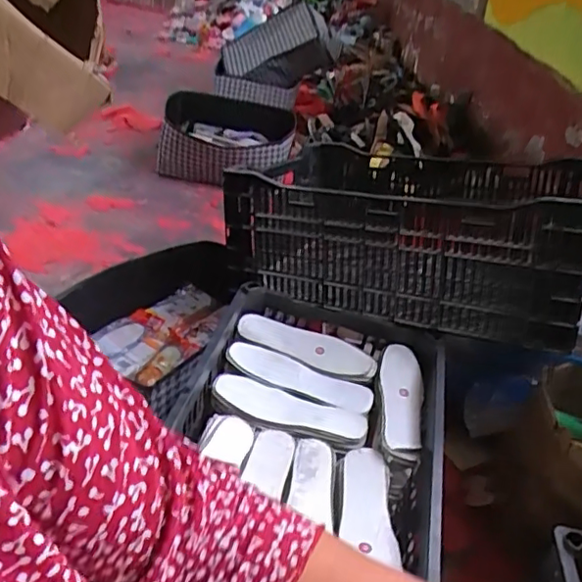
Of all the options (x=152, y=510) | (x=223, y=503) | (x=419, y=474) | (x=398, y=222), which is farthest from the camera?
(x=398, y=222)

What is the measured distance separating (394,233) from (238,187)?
0.987ft

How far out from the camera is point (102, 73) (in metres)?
1.491

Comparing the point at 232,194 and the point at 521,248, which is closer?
the point at 521,248

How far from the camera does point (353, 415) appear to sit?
86.3 cm

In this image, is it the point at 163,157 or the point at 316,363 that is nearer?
the point at 316,363

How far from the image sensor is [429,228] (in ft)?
2.951

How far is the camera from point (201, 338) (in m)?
1.249

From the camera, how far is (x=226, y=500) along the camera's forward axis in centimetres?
31.2

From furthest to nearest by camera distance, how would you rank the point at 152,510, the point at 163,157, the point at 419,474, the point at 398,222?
the point at 163,157
the point at 398,222
the point at 419,474
the point at 152,510

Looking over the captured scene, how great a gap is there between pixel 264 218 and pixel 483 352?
44.1 cm

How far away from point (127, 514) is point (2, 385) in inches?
3.59

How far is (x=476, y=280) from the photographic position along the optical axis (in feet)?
2.990

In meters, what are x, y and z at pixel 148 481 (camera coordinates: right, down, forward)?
(-0.065, 0.087, 0.266)

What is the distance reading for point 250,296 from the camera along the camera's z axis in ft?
3.307

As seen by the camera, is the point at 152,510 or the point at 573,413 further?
the point at 573,413

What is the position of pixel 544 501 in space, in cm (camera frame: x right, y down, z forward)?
(37.9, 31.4, 87.3)

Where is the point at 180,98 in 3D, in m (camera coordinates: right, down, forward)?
(-0.455, -0.795, 2.409)

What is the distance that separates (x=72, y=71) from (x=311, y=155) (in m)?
0.568

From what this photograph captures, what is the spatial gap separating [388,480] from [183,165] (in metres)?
1.569

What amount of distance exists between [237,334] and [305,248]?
8.10 inches

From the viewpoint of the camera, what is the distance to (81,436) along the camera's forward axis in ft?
0.769

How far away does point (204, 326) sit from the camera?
127.5 centimetres
